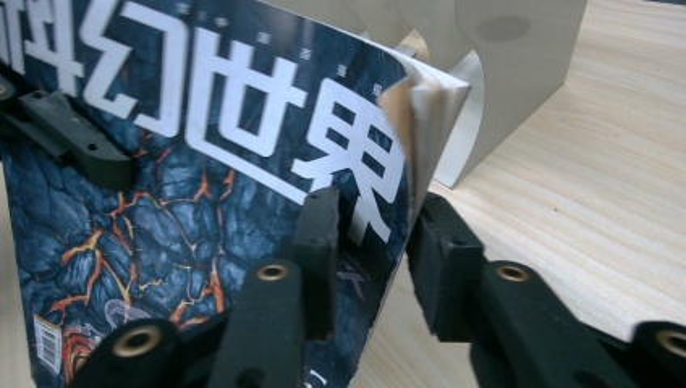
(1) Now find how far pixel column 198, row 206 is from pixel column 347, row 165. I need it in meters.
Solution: around 0.077 m
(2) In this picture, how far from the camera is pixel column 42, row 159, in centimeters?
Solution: around 15.9 cm
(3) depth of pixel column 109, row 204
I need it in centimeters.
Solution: around 15.7 cm
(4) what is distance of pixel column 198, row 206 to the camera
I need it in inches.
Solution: around 5.6 in
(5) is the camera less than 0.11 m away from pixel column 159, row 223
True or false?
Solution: false
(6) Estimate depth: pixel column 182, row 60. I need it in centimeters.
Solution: around 12.5 cm
